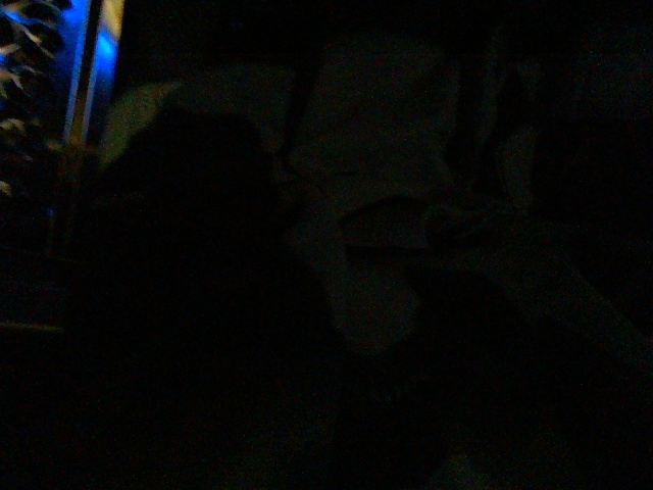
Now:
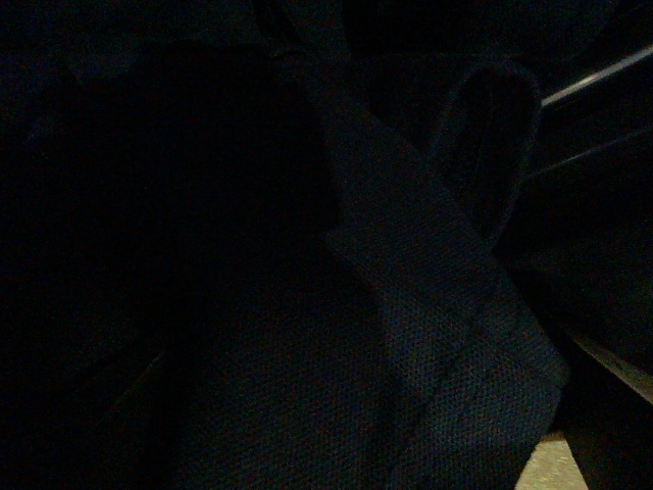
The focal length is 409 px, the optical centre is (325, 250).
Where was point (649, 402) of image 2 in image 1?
on the gripper
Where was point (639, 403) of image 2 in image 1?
on the gripper
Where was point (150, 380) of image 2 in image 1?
on the gripper
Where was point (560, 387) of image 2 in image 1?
on the gripper
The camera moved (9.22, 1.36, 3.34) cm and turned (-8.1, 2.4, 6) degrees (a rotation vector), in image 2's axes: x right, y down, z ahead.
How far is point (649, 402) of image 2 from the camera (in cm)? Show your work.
Match in image 1: it moves with the camera, so can't triangulate
Depth: about 6.9 cm
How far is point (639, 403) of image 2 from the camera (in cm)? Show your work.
Match in image 1: it moves with the camera, so can't triangulate
Depth: about 7.0 cm
